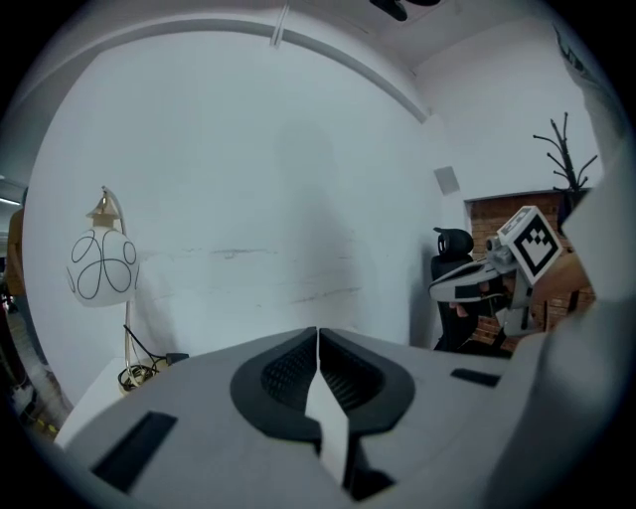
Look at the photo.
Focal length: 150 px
[INFO] front-most of pixel (297,194), pixel (367,275): pixel (297,194)
[INFO] pixel (301,180) depth value: 439 mm
[INFO] lens-to-pixel (392,159) distance: 658 mm
[INFO] distance from camera to pixel (310,241): 458 mm
[INFO] camera depth of pixel (247,201): 371 mm
